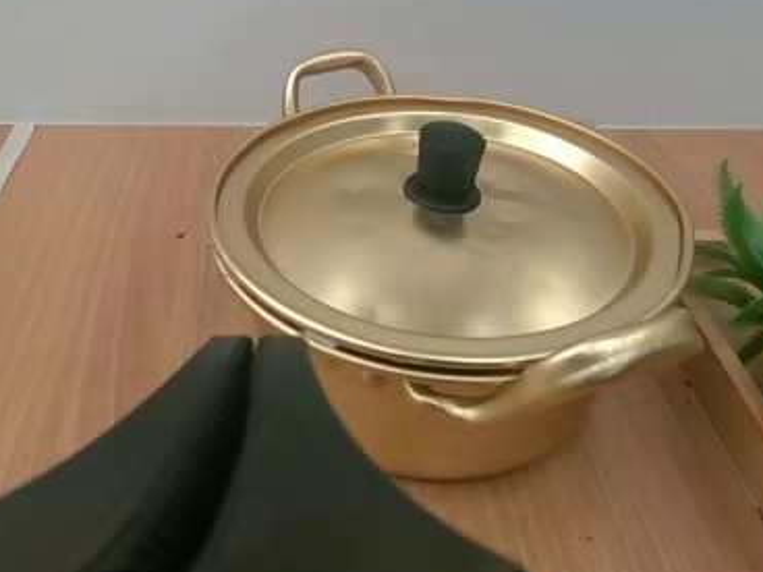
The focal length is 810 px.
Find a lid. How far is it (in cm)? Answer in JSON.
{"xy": [415, 229], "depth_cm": 27.2}
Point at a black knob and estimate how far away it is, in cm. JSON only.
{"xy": [442, 187], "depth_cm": 27.9}
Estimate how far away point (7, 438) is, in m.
0.28
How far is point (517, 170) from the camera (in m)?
0.32
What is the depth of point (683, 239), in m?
0.28
